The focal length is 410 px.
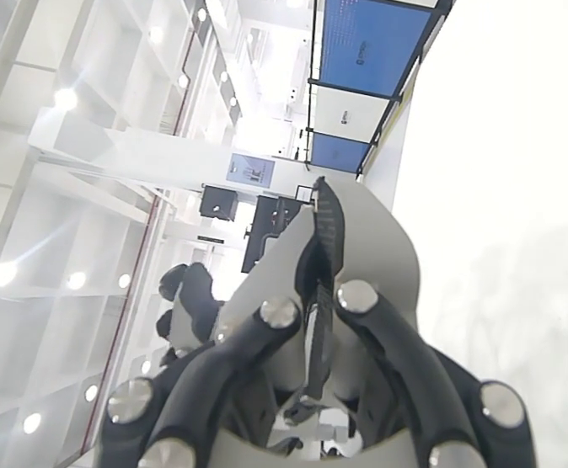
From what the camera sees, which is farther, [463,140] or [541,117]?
[463,140]

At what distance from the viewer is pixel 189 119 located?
7972 mm

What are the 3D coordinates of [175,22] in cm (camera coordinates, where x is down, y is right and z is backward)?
(-408.0, -197.2, -727.7)

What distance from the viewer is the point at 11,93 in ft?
17.647

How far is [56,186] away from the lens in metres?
6.281

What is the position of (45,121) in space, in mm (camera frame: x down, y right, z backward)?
(-1513, -3082, -5296)

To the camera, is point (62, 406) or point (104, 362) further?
point (104, 362)

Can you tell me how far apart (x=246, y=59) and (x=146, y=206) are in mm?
3774

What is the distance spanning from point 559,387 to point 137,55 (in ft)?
26.503

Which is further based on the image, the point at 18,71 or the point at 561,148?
the point at 18,71

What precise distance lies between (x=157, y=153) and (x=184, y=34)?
3.128 metres

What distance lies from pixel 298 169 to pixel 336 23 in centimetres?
253.3

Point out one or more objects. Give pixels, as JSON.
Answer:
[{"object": "black zip tie", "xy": [326, 220]}]

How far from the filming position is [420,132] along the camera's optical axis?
1.836ft

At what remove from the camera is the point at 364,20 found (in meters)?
2.822

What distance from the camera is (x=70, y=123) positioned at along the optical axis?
5.405m

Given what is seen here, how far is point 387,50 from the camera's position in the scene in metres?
3.045

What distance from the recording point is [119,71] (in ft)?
21.970
